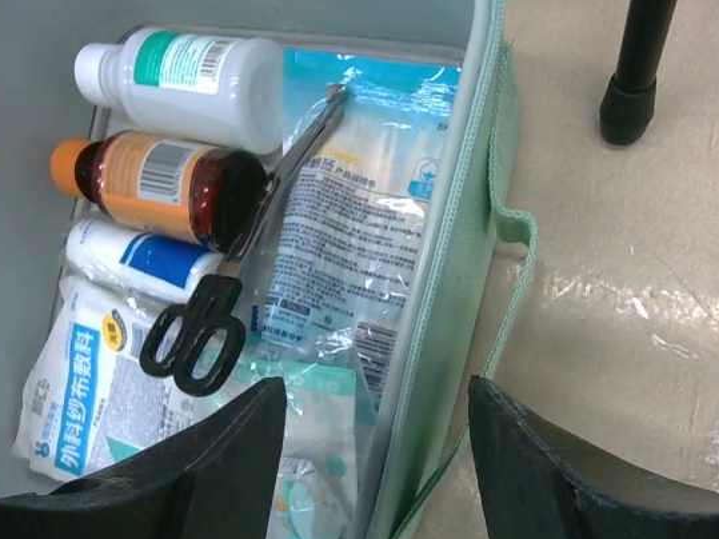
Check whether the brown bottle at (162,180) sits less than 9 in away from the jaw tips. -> yes
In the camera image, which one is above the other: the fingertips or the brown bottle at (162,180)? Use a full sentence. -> The brown bottle at (162,180) appears above the fingertips in the camera image.
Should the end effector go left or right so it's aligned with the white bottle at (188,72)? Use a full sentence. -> The lateral correction needed for the white bottle at (188,72) is to the left.
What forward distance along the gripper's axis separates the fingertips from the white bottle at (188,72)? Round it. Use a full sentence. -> Moving straight along its axis, the tool tip reaches the level of the white bottle at (188,72) after 13 cm.
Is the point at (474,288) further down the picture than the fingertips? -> No.
